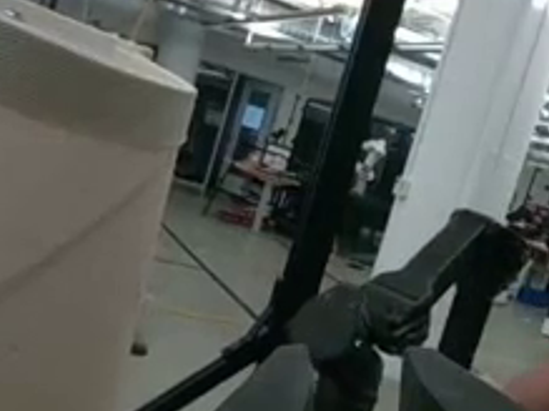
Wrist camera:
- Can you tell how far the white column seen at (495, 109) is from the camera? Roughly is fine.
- That's 138 in.
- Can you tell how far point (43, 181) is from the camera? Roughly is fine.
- That's 7 in.
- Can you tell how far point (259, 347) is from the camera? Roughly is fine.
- That's 33 in.
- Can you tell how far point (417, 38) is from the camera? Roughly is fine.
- That's 181 in.
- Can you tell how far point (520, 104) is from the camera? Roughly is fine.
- That's 138 in.
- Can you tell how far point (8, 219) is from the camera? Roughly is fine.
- That's 7 in.
